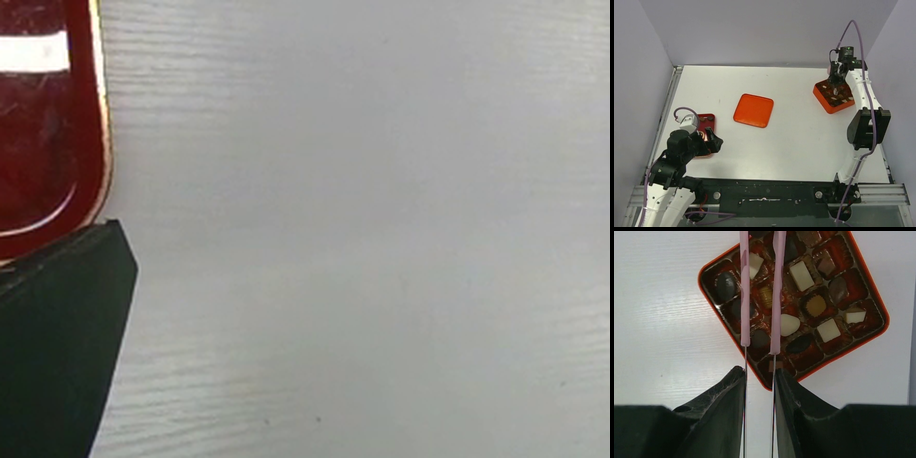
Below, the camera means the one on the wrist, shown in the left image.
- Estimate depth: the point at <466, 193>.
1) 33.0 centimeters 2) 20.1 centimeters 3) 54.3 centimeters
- 1
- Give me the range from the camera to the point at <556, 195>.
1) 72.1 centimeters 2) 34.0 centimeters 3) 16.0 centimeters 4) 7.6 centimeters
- 2
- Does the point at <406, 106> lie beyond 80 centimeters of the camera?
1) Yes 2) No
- 2
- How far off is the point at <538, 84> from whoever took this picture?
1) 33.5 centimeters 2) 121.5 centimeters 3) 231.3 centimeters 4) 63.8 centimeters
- 1
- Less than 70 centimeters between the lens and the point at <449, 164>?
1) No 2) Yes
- 2
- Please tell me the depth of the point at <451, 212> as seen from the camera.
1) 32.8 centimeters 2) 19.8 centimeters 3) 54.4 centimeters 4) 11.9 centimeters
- 1
